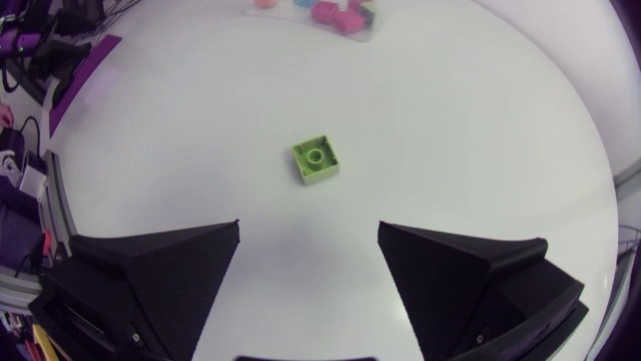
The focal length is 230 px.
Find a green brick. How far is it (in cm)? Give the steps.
Pixel: (314, 155)
Edges: (297, 166), (334, 152)
Apparent size = sqrt((334 - 297)**2 + (166 - 152)**2) = 40 px
Real size ~ 3.5 cm
Distance from the camera = focal length * real size / apparent size = 230 * 3.5 / 40 = 20.1 cm
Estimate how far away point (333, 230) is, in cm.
18.6
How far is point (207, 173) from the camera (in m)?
0.212
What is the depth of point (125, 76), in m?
0.301
